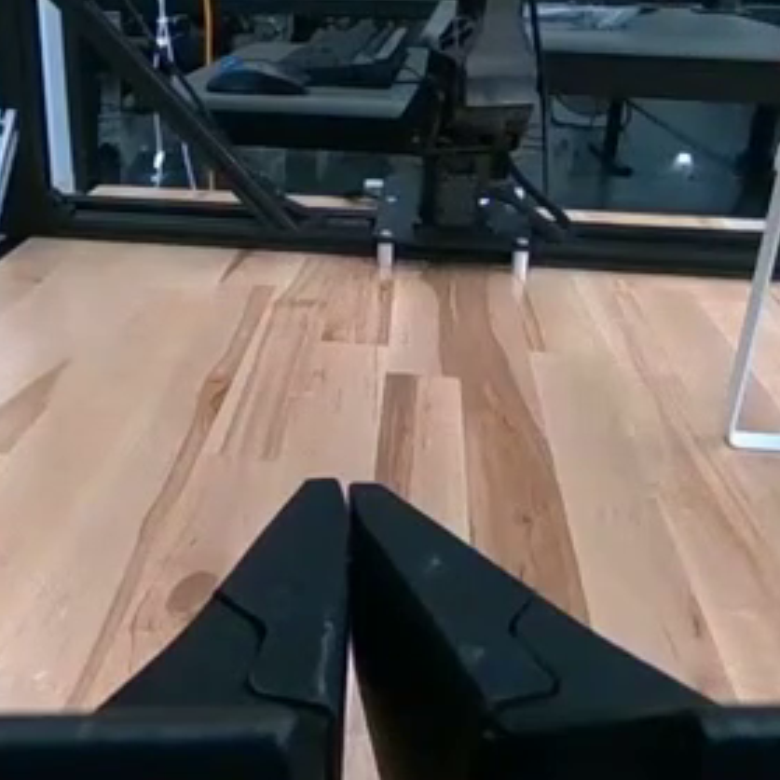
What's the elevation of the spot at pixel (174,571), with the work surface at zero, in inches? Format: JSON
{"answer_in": 0.0}
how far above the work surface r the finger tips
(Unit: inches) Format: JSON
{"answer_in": 6.8}
